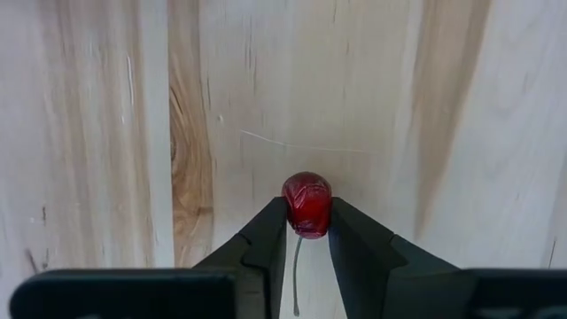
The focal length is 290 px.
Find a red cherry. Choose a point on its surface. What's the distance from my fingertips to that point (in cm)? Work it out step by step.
Where the fingertips would meet: at (312, 211), depth: about 11.0 cm
Red cherry: at (306, 189), depth: about 9.5 cm
Ahead = object depth - fingertip depth = 9.5 - 11.0 = -1.5 cm
Right of the fingertips: about -0.3 cm
Down from the fingertips: about -1.0 cm
Straight-line distance = sqrt(ahead^2 + right^2 + down^2) = sqrt((-1.5)^2 + (-0.3)^2 + (-1.0)^2) = 1.8 cm
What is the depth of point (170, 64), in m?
0.101
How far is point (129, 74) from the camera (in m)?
0.100
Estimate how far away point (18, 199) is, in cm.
10.2
